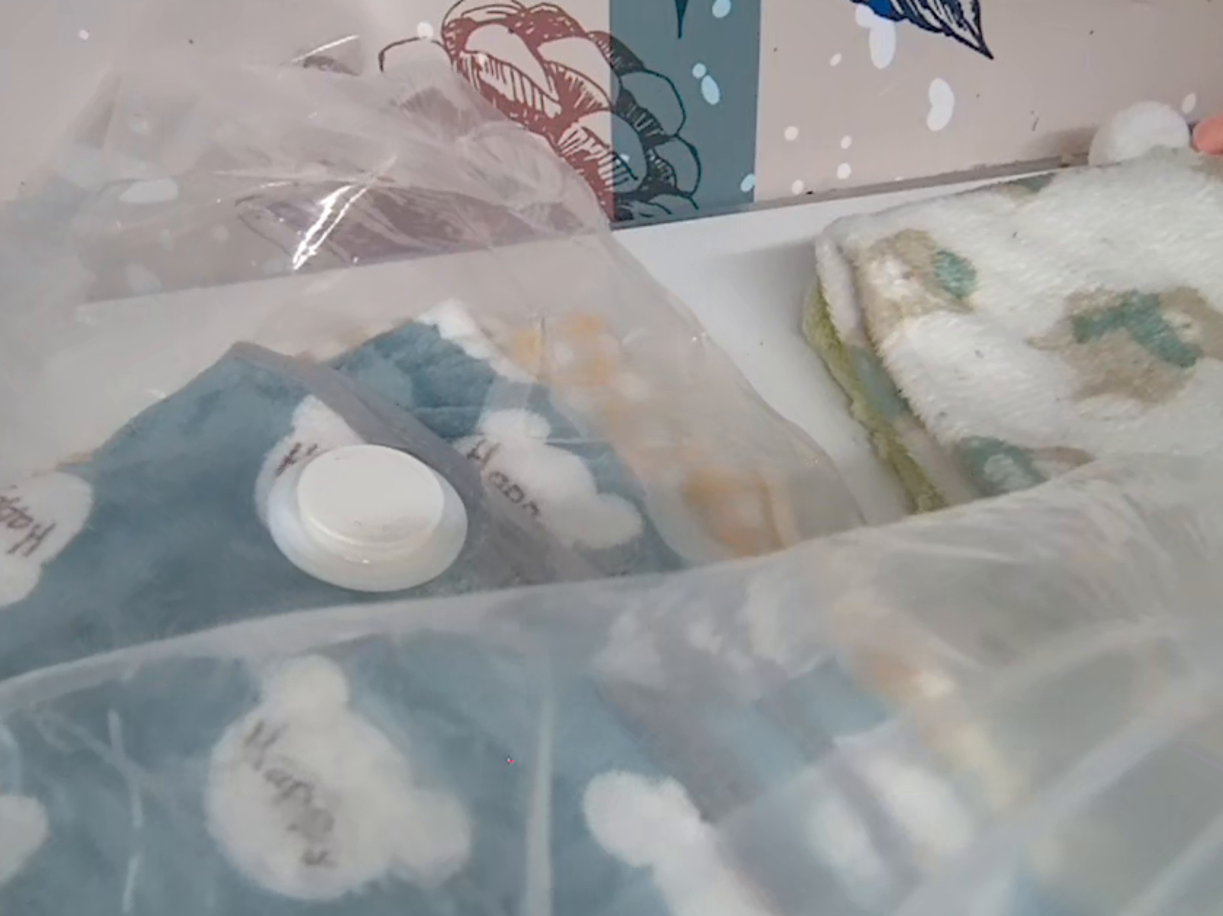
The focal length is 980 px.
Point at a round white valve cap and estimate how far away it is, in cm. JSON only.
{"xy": [365, 517], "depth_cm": 31.2}
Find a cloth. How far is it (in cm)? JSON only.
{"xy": [1172, 304], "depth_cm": 41.3}
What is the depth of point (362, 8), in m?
0.505
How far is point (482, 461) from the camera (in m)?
0.345
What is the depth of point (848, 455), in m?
0.446
